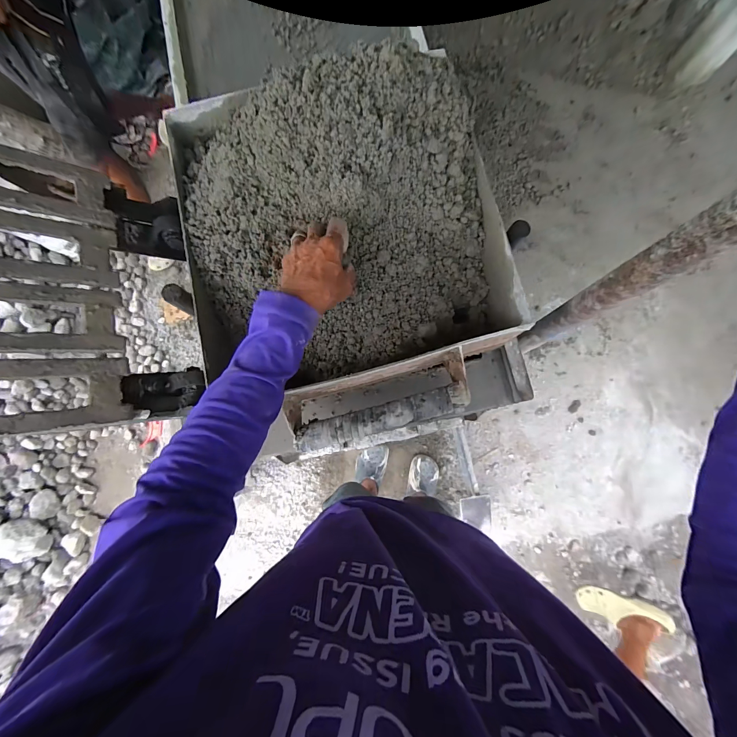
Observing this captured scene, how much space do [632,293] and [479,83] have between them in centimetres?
175.7

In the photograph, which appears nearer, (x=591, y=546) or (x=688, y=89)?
(x=591, y=546)

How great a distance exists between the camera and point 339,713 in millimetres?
162

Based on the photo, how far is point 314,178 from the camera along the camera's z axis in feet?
1.425

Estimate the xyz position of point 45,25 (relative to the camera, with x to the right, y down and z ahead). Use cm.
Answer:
(-77.1, -81.8, 78.6)

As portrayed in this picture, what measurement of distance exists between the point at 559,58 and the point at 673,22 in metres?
0.554

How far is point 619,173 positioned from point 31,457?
9.592 feet

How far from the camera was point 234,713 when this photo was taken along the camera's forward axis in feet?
0.524

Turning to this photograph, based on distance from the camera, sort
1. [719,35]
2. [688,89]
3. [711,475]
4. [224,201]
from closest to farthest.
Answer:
[711,475]
[224,201]
[719,35]
[688,89]

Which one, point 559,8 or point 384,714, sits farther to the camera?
point 559,8

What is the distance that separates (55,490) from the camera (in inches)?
52.11

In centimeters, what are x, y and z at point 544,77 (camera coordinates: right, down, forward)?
(90.5, -150.2, 169.7)

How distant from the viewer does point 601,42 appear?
5.322ft

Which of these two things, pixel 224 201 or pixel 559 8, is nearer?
pixel 224 201

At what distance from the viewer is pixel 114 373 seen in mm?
455

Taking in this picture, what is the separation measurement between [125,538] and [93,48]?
2.208 meters

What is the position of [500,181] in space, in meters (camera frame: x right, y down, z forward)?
(0.602, -0.850, 1.500)

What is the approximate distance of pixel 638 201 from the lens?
153.5 centimetres

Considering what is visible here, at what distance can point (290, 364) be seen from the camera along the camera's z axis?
0.354 meters

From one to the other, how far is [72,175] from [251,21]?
528 millimetres

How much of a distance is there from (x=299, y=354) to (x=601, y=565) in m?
1.614

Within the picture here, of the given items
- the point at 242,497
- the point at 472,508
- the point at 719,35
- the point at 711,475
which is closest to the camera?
the point at 711,475

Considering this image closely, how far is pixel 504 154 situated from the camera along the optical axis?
149.7 cm
